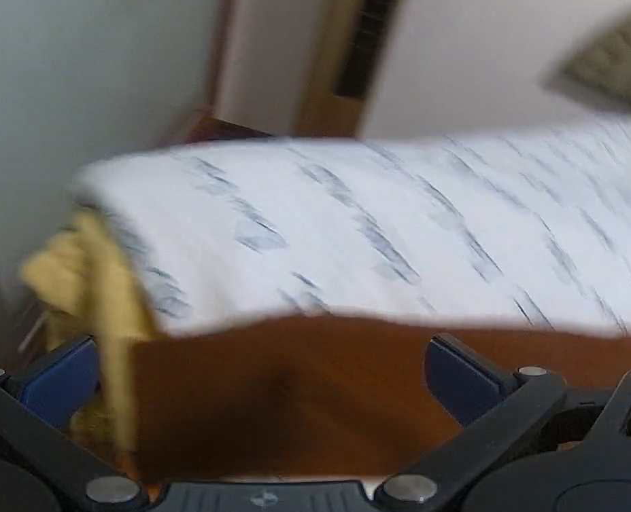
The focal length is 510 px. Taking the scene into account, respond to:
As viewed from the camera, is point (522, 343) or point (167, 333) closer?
point (167, 333)

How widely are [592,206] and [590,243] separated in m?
0.060

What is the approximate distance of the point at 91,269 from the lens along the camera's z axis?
267 millimetres

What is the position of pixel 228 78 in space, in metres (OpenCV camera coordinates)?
(-0.199, -0.413, 1.124)

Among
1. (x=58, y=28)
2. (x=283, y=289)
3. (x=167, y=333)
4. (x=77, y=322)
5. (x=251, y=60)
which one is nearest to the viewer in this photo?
(x=167, y=333)

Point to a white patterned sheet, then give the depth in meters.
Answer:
(438, 229), 0.325 meters

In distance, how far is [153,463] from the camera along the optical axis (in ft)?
0.598

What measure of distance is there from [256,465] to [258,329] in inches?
2.47

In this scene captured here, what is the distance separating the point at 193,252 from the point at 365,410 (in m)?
0.112

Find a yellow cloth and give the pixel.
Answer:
(91, 282)

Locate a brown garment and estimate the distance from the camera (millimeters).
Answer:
[308,398], 219 millimeters

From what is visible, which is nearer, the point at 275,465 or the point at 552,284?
the point at 275,465

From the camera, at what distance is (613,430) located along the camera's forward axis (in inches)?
2.92

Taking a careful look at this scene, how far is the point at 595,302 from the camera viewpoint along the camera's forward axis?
33.4cm

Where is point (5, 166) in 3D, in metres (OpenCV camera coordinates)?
(-0.342, -0.096, 0.484)

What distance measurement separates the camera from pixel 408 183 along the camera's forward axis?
34.3 cm

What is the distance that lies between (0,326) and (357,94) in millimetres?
687

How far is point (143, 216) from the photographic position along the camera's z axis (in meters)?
0.254

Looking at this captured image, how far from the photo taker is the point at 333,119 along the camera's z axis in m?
0.913

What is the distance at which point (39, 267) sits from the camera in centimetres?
29.5
